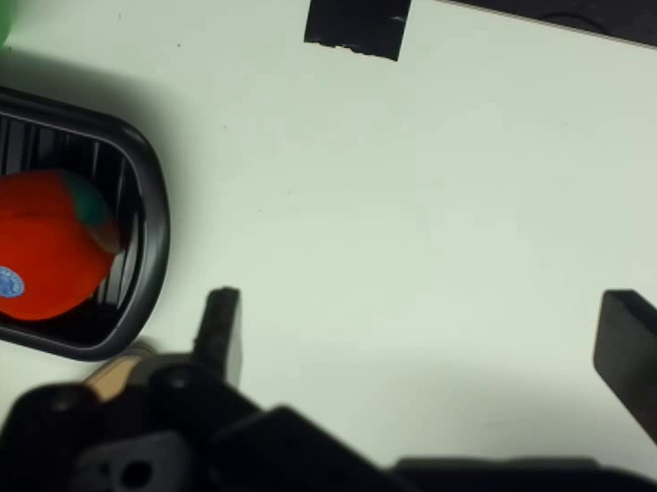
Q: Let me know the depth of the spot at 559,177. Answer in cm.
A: It's about 35.8 cm away.
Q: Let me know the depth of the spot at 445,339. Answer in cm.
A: Maybe 39.9 cm.
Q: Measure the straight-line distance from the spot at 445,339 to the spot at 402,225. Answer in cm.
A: Roughly 7.7 cm.
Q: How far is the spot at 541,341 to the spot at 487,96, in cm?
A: Straight line: 14.8 cm.
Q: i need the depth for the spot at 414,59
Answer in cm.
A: Estimated at 33.9 cm.
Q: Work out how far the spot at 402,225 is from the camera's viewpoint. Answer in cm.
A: It's 37.3 cm away.
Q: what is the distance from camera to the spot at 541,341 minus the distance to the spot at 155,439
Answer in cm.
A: That's about 28.4 cm.
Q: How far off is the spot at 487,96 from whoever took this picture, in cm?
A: Maybe 34.4 cm.
